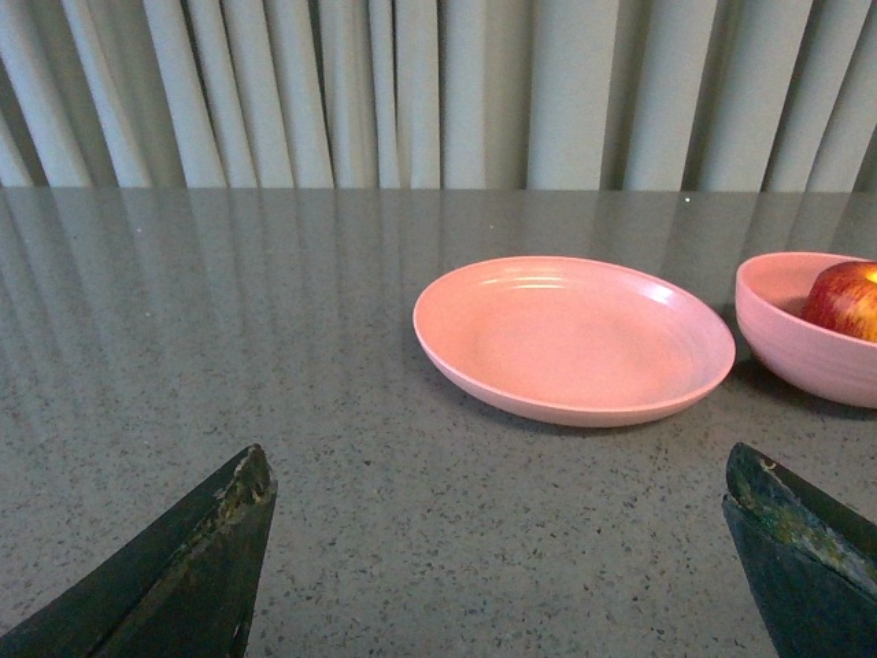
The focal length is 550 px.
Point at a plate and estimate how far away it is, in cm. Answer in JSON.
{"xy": [576, 336], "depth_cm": 37.0}
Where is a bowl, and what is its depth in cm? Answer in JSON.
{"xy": [809, 362], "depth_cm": 28.5}
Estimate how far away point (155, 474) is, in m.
0.261
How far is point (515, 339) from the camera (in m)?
0.365
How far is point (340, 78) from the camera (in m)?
0.639
